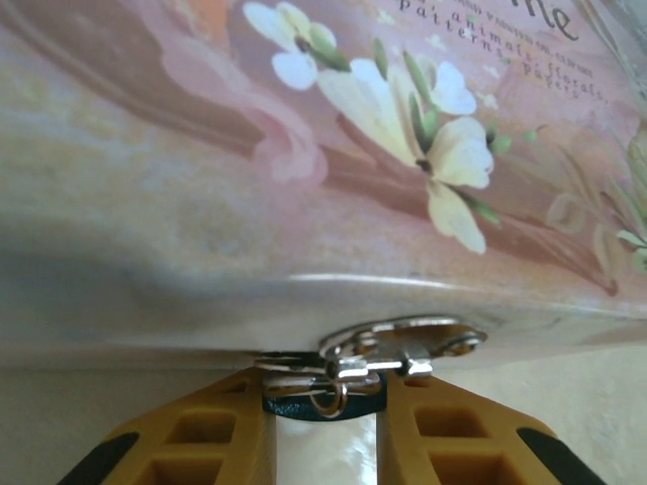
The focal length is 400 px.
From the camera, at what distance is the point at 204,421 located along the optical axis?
0.236 feet

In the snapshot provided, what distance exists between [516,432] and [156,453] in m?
0.056

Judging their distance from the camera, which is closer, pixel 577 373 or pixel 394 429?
pixel 394 429

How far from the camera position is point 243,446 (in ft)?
0.198

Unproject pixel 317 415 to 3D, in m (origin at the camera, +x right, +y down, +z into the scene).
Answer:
(0.000, 0.034, 0.075)

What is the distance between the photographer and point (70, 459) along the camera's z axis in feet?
0.285

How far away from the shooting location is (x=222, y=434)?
73 millimetres

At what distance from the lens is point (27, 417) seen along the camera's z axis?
3.38 inches

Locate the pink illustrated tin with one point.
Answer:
(302, 152)

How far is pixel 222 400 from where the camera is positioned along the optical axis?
0.245ft

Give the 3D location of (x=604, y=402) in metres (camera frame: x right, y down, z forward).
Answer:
(0.140, 0.080, 0.191)

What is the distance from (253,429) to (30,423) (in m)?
0.057

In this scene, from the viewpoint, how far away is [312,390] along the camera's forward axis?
0.070m

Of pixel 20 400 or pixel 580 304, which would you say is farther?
pixel 20 400

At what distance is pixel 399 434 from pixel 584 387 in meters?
0.175

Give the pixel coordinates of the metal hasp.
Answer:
(404,347)

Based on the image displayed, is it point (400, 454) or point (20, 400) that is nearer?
point (400, 454)

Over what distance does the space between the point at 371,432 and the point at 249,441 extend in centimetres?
7.5

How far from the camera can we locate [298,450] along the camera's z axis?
112 mm
